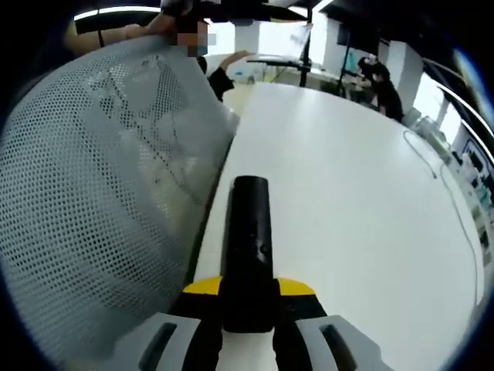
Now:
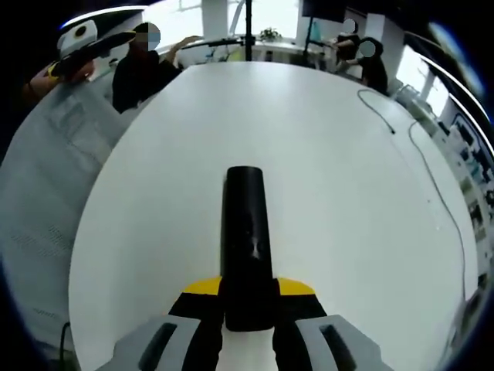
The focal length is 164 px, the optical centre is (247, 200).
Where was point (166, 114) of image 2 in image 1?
[281, 131]
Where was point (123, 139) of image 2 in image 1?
[234, 146]
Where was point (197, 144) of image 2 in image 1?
[345, 180]
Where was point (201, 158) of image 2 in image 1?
[355, 195]
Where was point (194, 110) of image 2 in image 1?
[313, 137]
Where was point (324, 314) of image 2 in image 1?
on the gripper
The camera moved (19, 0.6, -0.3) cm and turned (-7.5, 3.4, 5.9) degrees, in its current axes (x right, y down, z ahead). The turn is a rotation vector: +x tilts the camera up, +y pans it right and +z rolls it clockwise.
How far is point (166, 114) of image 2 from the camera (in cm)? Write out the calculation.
In image 1: (281, 131)
Lens distortion: too large to triangulate
Depth ≈ 26.0 cm
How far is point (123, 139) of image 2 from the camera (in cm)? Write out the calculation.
In image 1: (234, 146)
Lens distortion: too large to triangulate
Depth ≈ 22.7 cm
